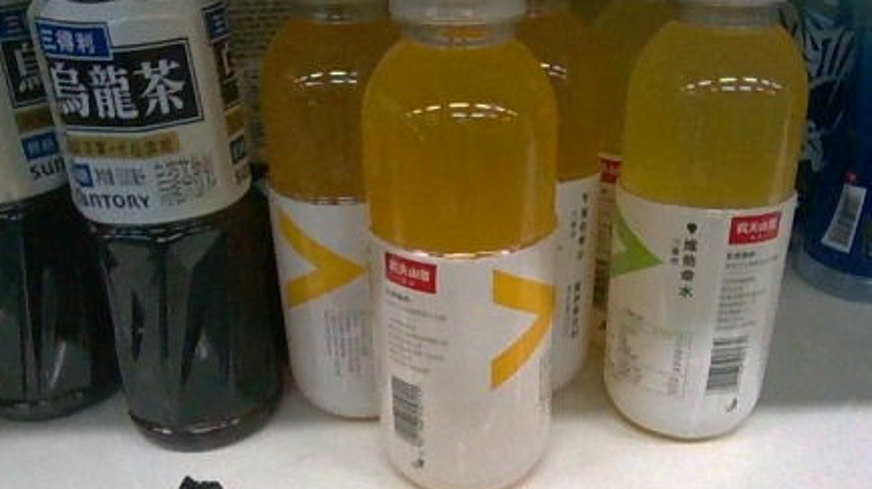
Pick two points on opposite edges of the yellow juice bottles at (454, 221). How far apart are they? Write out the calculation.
Physical size ≈ 6.0 cm
Edge pixels: (371, 221), (556, 221)
Size in pixels = 556 − 371 = 185 px
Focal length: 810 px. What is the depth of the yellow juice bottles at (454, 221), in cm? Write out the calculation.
Distance from the camera = focal length × physical size ÷ size in pixels = 810 × 6.0 ÷ 185 = 26.3 cm
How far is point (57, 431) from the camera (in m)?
0.329
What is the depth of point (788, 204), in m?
0.282
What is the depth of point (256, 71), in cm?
32.0
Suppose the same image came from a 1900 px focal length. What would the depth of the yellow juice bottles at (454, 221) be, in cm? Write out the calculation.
Distance from the camera = focal length × physical size ÷ size in pixels = 1900 × 6.0 ÷ 185 = 61.6 cm
